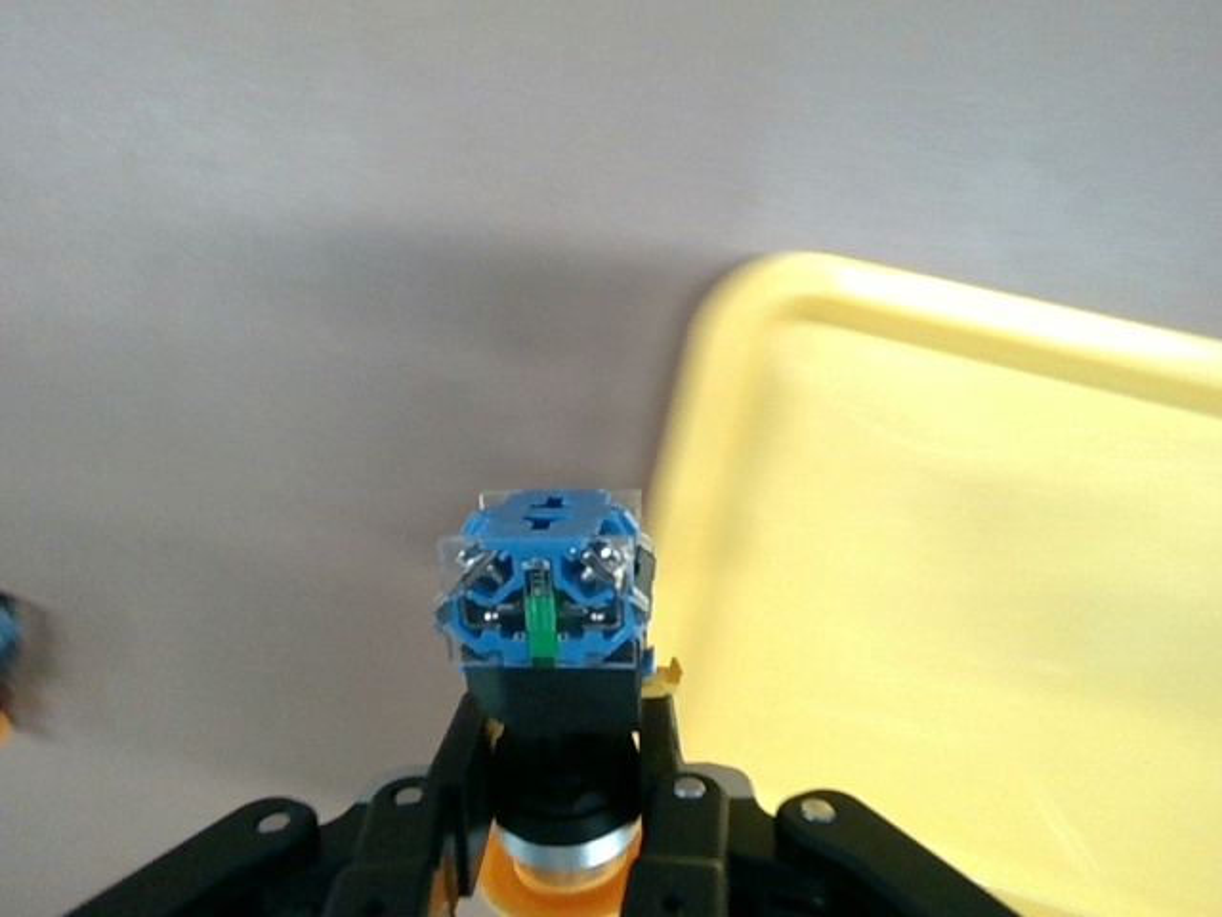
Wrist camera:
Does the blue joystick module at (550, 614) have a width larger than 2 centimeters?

Yep.

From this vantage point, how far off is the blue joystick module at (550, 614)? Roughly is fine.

It's roughly 12 centimeters from the lens.

